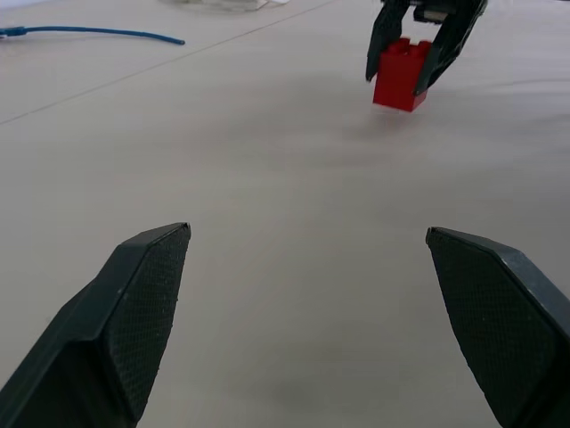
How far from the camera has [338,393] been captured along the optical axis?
98mm

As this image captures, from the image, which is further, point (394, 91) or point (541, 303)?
point (394, 91)

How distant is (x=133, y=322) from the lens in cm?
6.5

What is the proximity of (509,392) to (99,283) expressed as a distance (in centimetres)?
8.0

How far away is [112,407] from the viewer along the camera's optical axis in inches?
2.45

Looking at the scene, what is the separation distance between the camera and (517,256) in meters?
0.07

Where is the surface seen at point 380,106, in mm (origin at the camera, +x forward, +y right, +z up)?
(275, 75, 86)

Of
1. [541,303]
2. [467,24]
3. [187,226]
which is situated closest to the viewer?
[541,303]

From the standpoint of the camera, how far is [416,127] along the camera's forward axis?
0.818 ft

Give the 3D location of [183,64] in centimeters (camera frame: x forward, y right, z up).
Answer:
(37.9, -11.1, 16.4)

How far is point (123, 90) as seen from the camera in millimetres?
332

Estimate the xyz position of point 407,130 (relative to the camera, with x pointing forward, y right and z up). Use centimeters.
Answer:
(24.7, 8.6, 6.0)

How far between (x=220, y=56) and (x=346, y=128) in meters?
0.22

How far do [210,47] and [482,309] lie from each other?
1.410 ft

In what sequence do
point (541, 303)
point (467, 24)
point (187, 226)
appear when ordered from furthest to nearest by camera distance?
point (467, 24)
point (187, 226)
point (541, 303)

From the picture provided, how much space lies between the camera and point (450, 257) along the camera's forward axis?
8.9cm

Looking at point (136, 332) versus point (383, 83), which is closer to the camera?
point (136, 332)

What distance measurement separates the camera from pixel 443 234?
93 mm

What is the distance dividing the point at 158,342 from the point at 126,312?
17mm

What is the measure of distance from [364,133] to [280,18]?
35.4 cm

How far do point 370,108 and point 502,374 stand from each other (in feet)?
0.78

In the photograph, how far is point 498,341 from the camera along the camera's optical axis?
0.07m
